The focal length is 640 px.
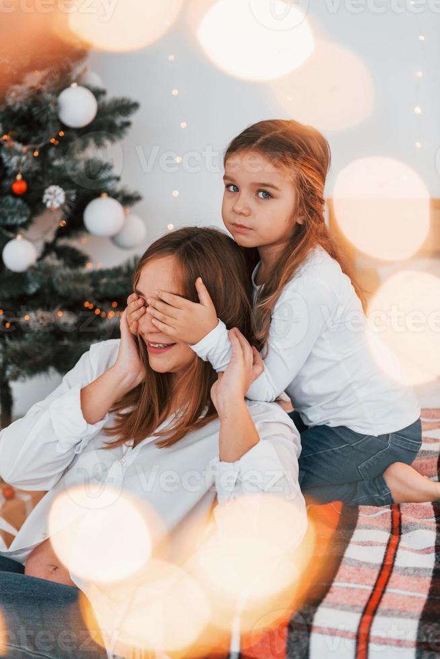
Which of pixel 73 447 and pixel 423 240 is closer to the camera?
pixel 73 447

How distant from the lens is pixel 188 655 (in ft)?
2.94

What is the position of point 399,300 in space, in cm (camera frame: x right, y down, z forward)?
(74, -12, 264)

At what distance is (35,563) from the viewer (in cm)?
118

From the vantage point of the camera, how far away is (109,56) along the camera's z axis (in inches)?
109

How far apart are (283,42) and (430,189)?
0.86 m

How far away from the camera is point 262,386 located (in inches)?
48.3

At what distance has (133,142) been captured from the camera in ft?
9.21

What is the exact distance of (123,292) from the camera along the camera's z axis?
2.37m

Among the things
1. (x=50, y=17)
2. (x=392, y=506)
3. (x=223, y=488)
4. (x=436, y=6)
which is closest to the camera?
(x=223, y=488)

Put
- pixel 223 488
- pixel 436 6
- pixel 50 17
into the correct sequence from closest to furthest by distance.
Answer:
pixel 223 488, pixel 50 17, pixel 436 6

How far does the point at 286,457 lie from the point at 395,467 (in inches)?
15.4

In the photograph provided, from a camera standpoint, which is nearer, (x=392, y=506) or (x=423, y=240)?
(x=392, y=506)

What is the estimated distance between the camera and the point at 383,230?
2.60 metres

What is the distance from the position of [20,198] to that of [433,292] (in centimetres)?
164

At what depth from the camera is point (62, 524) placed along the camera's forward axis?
3.93 feet

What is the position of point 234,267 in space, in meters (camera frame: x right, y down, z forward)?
(0.03, -0.12, 1.25)

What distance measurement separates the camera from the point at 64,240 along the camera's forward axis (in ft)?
9.14

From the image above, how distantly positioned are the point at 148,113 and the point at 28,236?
0.74m

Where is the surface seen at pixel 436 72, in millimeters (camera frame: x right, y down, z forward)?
(866, -1027, 2553)

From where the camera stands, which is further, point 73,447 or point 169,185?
point 169,185

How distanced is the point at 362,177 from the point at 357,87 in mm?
359

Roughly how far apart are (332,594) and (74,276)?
1.56 m
